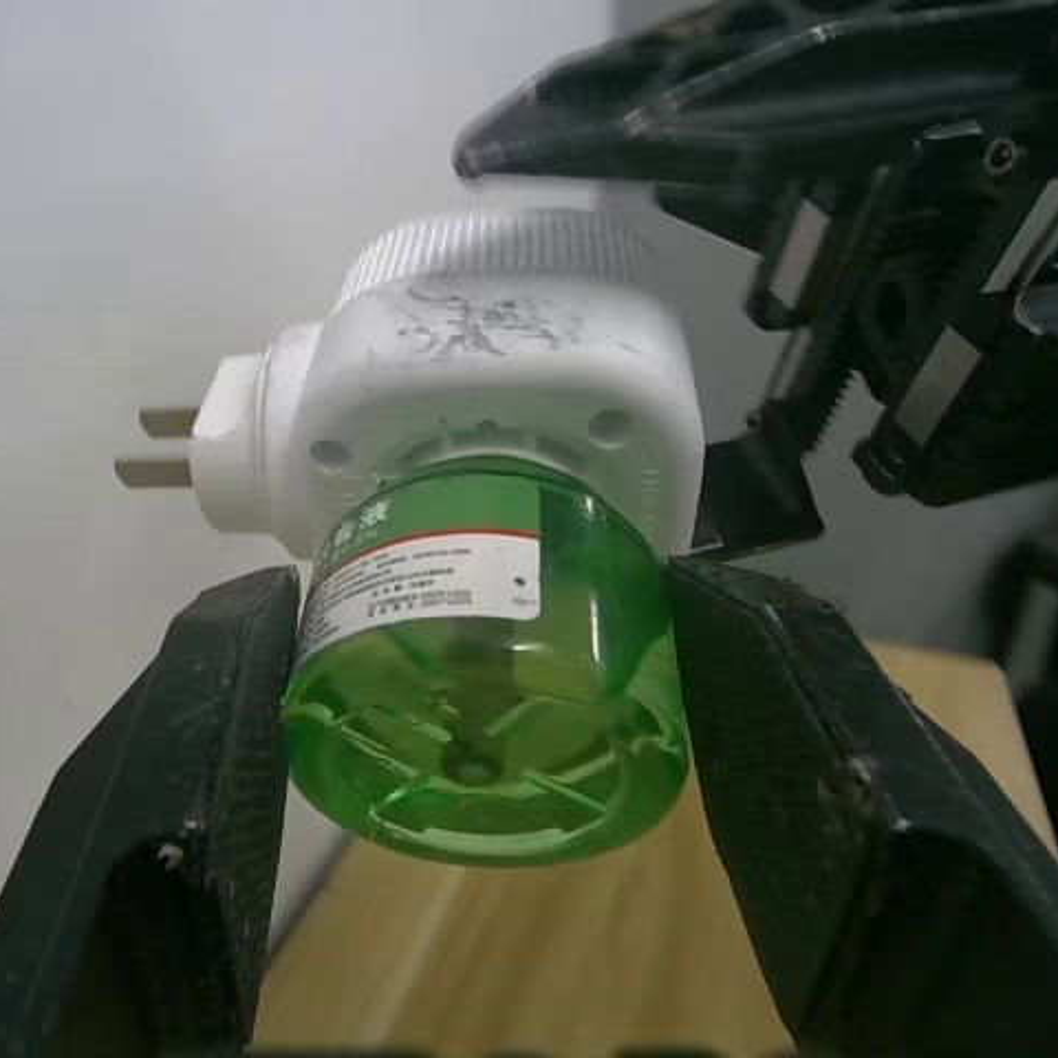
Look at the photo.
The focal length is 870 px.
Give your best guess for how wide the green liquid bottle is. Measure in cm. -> It measures about 3.9 cm.
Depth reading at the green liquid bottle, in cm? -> The green liquid bottle sits about 7.8 cm away.
